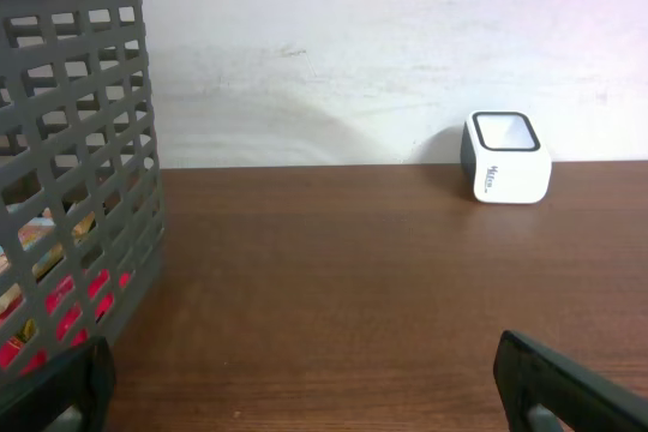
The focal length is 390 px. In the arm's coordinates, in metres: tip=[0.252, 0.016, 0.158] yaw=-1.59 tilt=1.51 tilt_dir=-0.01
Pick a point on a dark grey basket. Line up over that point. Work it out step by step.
Dark grey basket: pixel (40, 138)
Spot straight below the gripper: below the image
Gap right in the image ≈ -0.132 m
Gap up in the image ≈ 0.119 m
Image right, in the arm's axes = (cos(yaw), sin(yaw)) = (cos(-1.59), sin(-1.59)) = (-0.019, -1.000)
Image up, in the arm's axes = (-sin(yaw), cos(yaw)) = (1.000, -0.019)
Move = gap right × image right + gap up × image up = -0.132 × (-0.019, -1.000) + 0.119 × (1.000, -0.019) = (0.122, 0.130) m
Target = tip + move = (0.252, 0.016) + (0.122, 0.130) = (0.374, 0.146) m
Length of the move = √(0.122² + 0.130²) = 0.178 m
Lined up already (within 0.02 m)? 0.178 ≥ 0.02, so no
